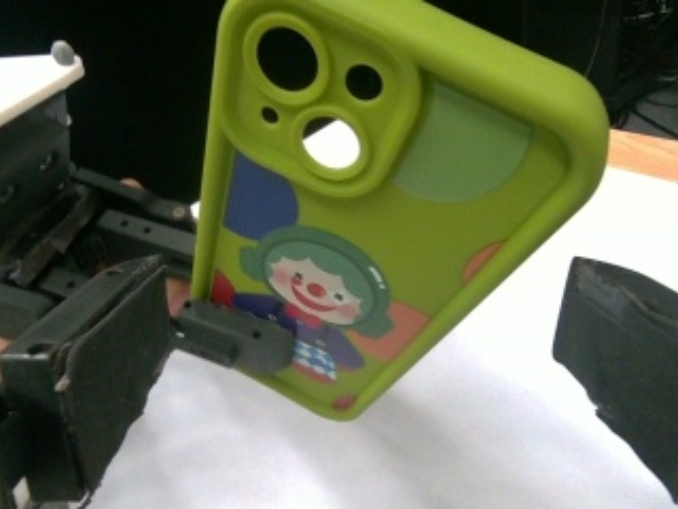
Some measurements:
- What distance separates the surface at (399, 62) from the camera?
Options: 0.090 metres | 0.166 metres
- 0.090 metres
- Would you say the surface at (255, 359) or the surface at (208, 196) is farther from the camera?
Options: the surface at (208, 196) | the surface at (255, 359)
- the surface at (255, 359)
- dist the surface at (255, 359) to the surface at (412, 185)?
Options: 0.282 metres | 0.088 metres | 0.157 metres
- 0.088 metres
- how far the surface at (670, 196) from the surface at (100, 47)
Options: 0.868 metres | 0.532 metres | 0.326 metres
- 0.868 metres
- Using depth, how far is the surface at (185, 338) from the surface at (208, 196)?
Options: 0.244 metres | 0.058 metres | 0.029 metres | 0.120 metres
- 0.058 metres
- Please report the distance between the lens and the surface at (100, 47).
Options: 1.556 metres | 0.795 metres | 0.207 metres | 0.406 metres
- 0.795 metres
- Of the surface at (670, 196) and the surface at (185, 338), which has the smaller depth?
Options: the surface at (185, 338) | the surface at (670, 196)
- the surface at (185, 338)
